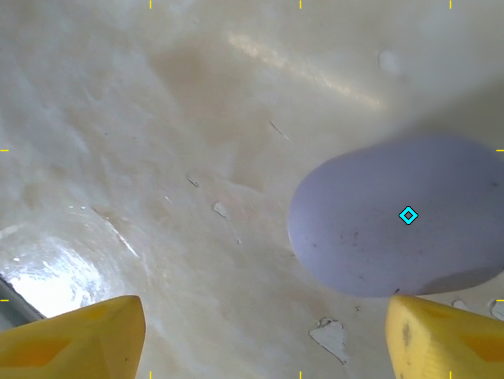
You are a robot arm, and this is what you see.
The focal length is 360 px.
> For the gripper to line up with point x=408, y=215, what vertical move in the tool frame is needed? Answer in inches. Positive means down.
-1.0
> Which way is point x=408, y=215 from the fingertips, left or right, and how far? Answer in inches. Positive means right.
1.4
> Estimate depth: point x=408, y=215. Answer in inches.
3.4
